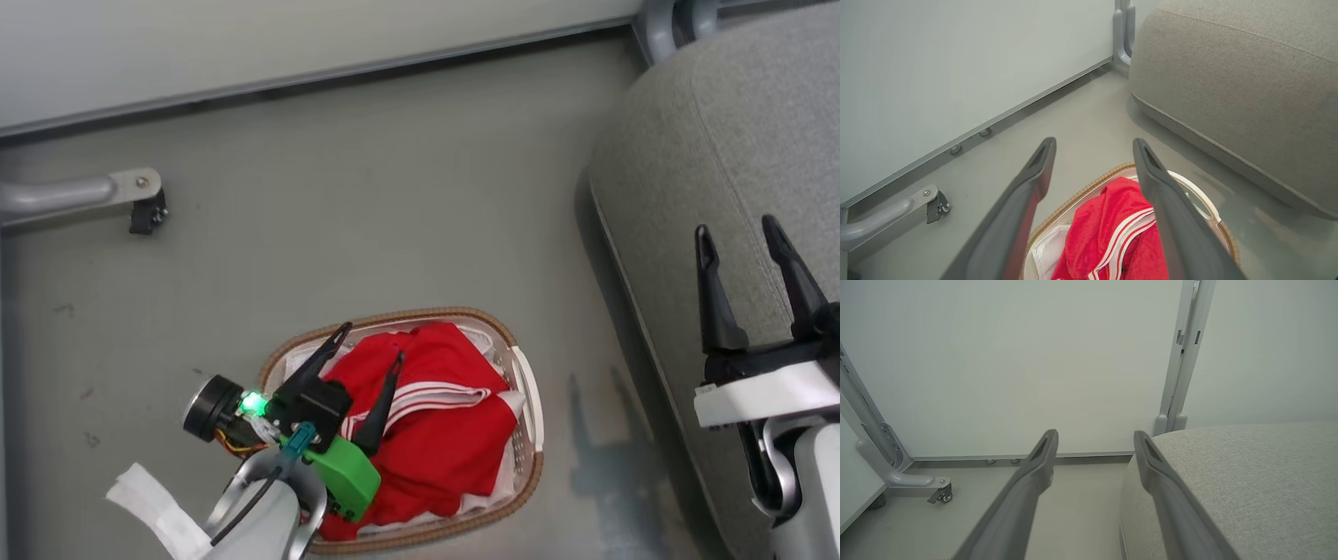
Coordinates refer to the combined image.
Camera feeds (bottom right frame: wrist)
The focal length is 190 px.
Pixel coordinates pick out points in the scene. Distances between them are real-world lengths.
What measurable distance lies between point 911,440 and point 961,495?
0.278 metres

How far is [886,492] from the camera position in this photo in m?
0.653

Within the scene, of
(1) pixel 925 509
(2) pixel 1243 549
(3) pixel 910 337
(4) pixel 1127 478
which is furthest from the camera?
(1) pixel 925 509

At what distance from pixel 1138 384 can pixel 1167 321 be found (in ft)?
0.622

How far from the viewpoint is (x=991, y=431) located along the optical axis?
2.171ft

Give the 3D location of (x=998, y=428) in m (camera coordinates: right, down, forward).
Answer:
(-0.313, 0.030, 0.658)

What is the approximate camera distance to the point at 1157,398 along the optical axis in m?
0.619

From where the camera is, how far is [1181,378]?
0.590 meters

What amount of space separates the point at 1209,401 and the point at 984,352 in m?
0.714

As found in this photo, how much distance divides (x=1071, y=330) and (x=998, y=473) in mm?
593

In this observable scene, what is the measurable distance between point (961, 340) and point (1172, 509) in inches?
25.09

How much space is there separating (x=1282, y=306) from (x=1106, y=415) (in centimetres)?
57.8

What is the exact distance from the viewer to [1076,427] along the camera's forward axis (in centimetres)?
66.5

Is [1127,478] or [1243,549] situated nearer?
[1243,549]

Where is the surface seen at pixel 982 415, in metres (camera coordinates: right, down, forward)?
(-0.353, -0.017, 0.629)

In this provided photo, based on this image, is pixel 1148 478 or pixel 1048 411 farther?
pixel 1048 411

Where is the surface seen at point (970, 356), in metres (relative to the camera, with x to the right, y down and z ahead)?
(-0.337, -0.182, 0.535)

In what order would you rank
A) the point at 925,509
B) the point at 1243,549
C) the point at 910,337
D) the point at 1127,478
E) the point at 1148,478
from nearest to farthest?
the point at 1148,478
the point at 1243,549
the point at 1127,478
the point at 910,337
the point at 925,509

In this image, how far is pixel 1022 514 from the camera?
6.6 centimetres

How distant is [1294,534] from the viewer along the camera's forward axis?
18.4cm

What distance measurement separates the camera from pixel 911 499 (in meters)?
0.643

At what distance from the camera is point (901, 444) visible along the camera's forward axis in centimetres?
67.7

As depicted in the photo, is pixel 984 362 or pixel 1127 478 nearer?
pixel 1127 478
